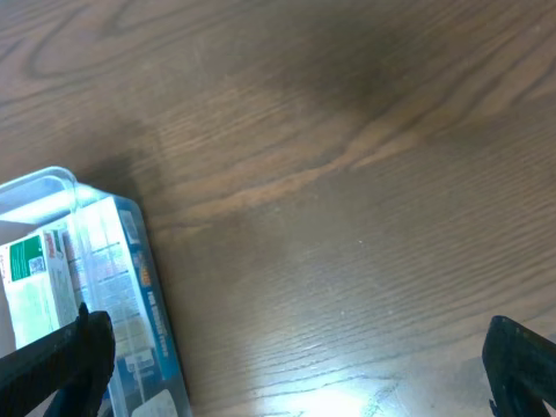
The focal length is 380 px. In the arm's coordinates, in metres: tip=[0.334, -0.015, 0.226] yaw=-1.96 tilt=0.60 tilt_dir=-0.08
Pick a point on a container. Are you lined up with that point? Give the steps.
Container: pixel (42, 198)
Going straight down, the gripper lands at: (354, 285)
Gap right in the picture ≈ -0.253 m
Gap up in the picture ≈ 0.071 m
Picture right, in the arm's axes = (cos(yaw), sin(yaw)) = (cos(-1.96), sin(-1.96)) = (-0.379, -0.925)
Picture up, in the arm's axes = (-sin(yaw), cos(yaw)) = (0.925, -0.379)
Move = gap right × picture right + gap up × picture up = -0.253 × (-0.379, -0.925) + 0.071 × (0.925, -0.379) = (0.162, 0.207) m
New position = tip + move = (0.334, -0.015) + (0.162, 0.207) = (0.496, 0.192) m
Distance to move = √(0.162² + 0.207²) = 0.263 m
Lined up (within 0.02 m)? 0.263 ≥ 0.02, so no
